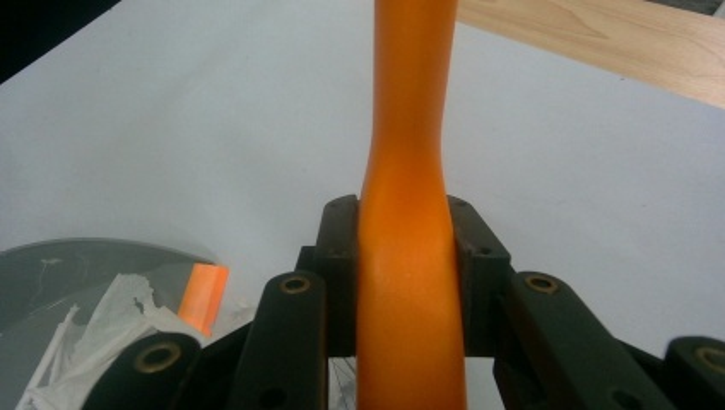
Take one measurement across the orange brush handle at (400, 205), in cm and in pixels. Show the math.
True size ~ 2.1 cm
Edges: (361, 205), (447, 205)
Size in the image = 447 - 361 = 86 px
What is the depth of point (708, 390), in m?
0.05
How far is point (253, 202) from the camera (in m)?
0.20
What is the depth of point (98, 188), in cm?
22.9
